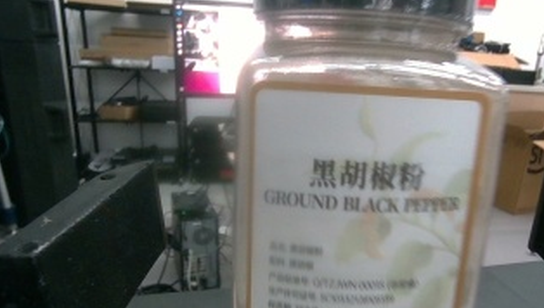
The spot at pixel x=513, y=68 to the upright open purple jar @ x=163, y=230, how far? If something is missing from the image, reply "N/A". N/A
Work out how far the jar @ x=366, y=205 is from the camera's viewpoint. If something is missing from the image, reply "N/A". roughly 8.6 cm
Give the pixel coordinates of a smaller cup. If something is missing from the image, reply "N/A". N/A
